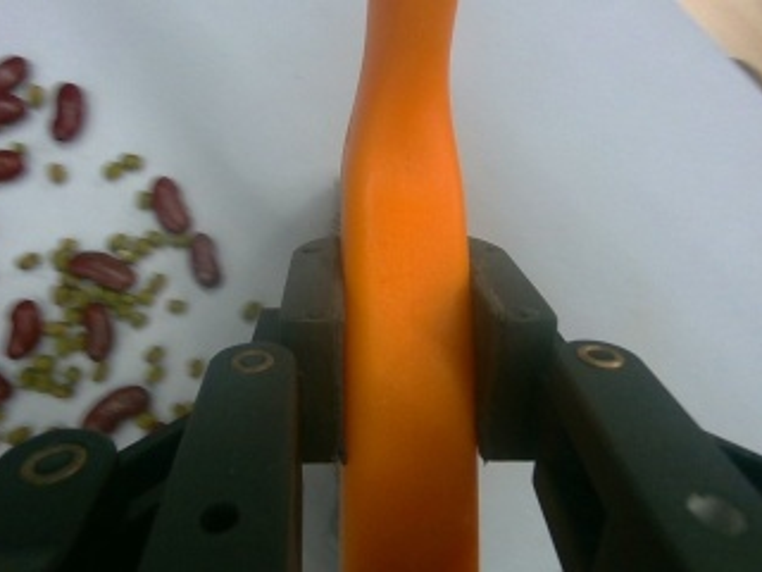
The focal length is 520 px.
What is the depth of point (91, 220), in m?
0.141
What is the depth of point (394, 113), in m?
0.079
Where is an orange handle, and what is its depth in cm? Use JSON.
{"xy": [408, 515], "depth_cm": 7.5}
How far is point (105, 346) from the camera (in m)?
0.134
